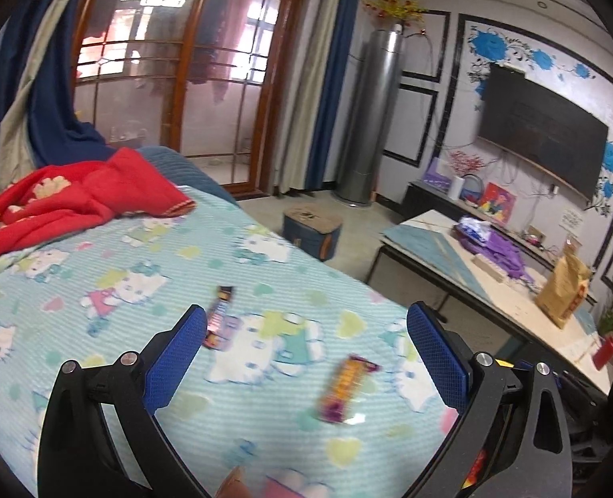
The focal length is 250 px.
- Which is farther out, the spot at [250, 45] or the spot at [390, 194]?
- the spot at [390, 194]
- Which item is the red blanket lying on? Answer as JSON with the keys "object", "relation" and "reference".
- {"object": "red blanket", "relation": "on", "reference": "bed"}
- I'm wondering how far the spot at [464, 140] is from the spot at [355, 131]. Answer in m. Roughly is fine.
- roughly 1.0 m
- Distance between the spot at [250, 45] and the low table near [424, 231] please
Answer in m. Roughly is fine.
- roughly 1.8 m
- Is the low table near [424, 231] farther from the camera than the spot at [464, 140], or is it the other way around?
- the spot at [464, 140]
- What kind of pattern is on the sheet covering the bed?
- Cartoon characters and hearts
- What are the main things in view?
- A bed with two small objects on it, a red blanket, a table with items on it, a wall-mounted TV, a tall silver cylinder, curtains, a glass-paned door and a black gripper are in view.
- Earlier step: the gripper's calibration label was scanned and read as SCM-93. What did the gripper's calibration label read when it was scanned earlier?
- The calibration label read SCM-93.
